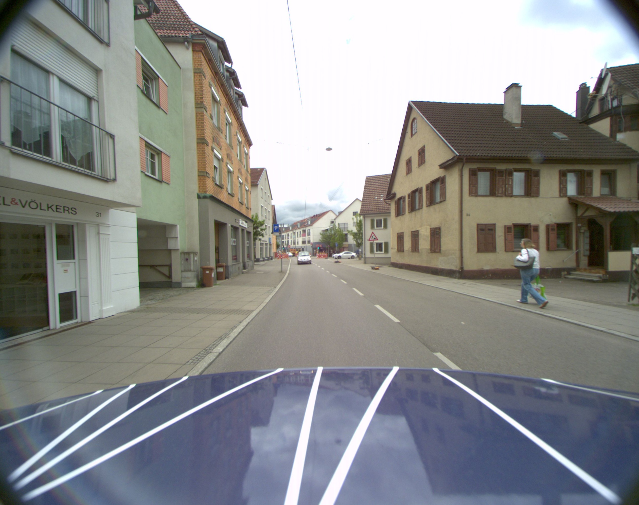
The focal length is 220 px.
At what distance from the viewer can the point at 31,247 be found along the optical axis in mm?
5753

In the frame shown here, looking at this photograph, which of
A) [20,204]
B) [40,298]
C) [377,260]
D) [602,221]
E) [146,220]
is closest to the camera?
[20,204]

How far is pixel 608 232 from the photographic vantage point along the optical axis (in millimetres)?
11300

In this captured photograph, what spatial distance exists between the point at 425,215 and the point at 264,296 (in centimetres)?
1066

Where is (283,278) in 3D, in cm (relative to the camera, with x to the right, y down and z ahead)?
(-235, 148, 1405)

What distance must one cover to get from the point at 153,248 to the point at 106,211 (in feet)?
17.0

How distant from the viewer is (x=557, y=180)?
11.1 metres

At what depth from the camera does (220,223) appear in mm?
11728

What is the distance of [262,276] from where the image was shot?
15.1 metres

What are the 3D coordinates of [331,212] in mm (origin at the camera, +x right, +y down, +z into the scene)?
(3882, -14782, 77505)

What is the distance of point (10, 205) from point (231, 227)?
34.0 ft

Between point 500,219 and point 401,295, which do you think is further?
point 500,219

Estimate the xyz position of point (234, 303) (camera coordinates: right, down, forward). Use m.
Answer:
(-2.88, 1.60, 7.48)

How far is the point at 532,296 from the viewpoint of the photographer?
229 inches

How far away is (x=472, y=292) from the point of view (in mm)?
8191

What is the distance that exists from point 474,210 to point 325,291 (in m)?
8.22

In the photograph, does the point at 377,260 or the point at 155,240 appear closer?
the point at 155,240

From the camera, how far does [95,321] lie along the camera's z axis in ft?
17.0

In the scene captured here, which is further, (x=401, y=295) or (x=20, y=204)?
(x=401, y=295)

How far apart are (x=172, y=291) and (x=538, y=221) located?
57.3 feet

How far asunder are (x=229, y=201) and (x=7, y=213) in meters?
10.3

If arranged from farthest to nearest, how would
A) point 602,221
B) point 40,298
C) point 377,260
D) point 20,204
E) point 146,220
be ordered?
1. point 377,260
2. point 602,221
3. point 146,220
4. point 40,298
5. point 20,204

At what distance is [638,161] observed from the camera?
11.2 meters
